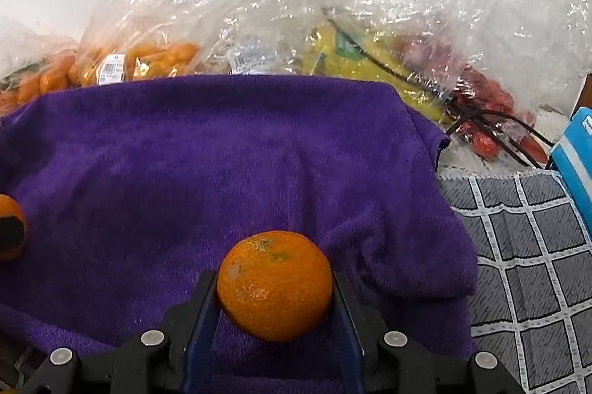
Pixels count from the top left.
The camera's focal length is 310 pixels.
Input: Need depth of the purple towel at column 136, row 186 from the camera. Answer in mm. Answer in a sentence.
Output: From where the picture was taken, the purple towel at column 136, row 186 is about 191 mm away.
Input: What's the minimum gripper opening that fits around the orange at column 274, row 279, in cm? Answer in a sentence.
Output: To fit around the orange at column 274, row 279, the fingers should spread 3.9 cm.
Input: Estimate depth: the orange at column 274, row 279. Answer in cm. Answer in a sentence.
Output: The orange at column 274, row 279 is at a depth of 9.6 cm.
